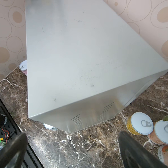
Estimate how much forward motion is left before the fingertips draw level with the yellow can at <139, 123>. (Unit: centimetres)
around 18.9 centimetres
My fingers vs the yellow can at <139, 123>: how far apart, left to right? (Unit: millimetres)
257 millimetres to the right
